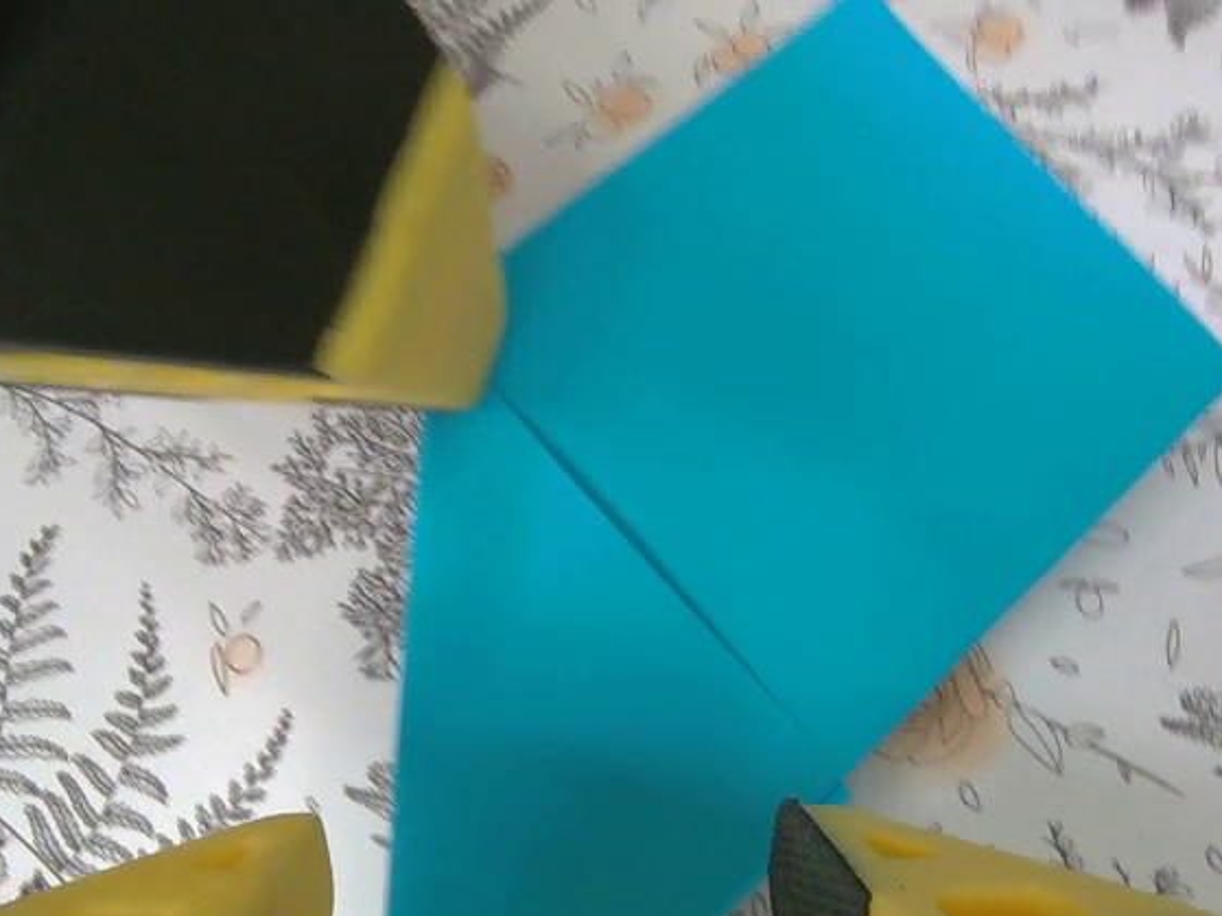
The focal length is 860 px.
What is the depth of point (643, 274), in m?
0.13
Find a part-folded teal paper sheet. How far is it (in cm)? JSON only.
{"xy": [770, 436], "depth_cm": 13.5}
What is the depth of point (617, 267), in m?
0.13
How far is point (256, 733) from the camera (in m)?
0.16
